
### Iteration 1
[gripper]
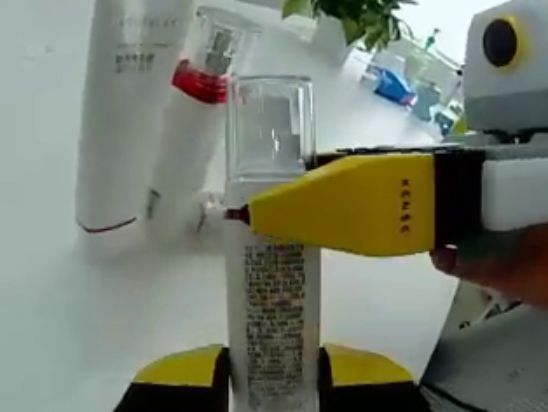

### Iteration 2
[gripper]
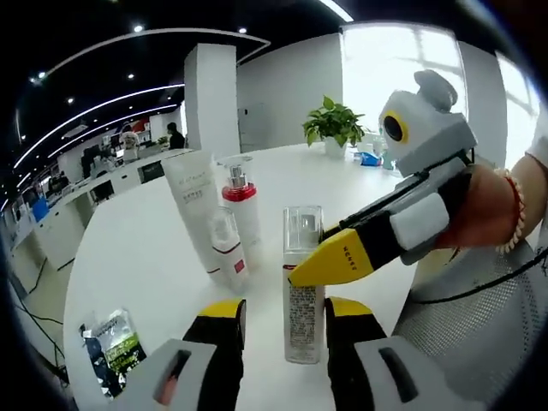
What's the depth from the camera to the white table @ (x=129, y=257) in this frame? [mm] roughly 285 millimeters
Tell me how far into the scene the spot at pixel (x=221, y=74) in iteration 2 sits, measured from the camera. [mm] roughly 2010 millimeters
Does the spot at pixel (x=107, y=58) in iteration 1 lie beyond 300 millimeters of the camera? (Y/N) N
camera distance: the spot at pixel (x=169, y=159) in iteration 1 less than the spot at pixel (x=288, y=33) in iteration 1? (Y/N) Y
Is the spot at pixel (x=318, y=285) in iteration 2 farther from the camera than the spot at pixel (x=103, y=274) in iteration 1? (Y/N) N
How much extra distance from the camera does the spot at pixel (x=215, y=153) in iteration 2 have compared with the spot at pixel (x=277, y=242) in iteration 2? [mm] roughly 2183 millimeters
